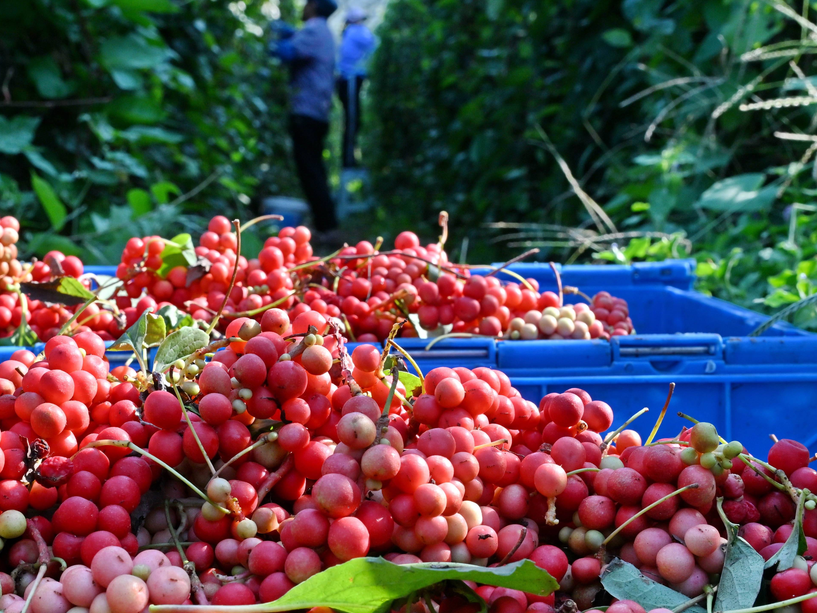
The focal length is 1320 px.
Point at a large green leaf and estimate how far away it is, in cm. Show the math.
Position in the image: (393, 585)
Edge pixels: (216, 608), (544, 571)
Size in the image = sqrt((544 - 216)**2 + (608 - 571)**2) = 330 px
Real size ~ 6.9 cm
Distance = focal length * real size / size in the image = 1320 * 6.9 / 330 = 27.6 cm
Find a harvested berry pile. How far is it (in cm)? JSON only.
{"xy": [226, 289], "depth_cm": 46.5}
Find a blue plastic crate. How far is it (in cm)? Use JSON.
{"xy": [629, 377], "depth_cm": 43.8}
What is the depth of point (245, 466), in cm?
31.4
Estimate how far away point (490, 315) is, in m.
0.486
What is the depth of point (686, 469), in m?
0.307
